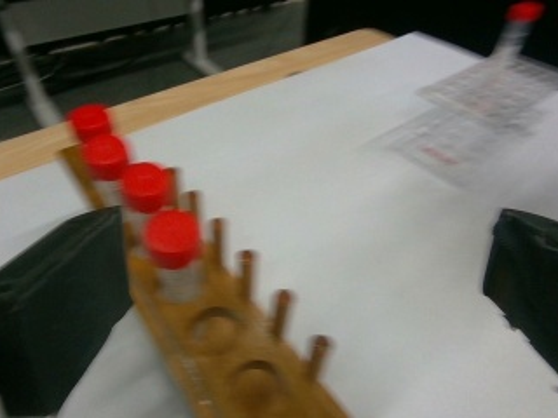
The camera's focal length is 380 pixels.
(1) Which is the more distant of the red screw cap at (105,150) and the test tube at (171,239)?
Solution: The red screw cap.
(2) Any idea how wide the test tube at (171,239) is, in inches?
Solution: 0.7 in.
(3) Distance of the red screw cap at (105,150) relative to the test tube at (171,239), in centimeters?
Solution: 6.1 cm.
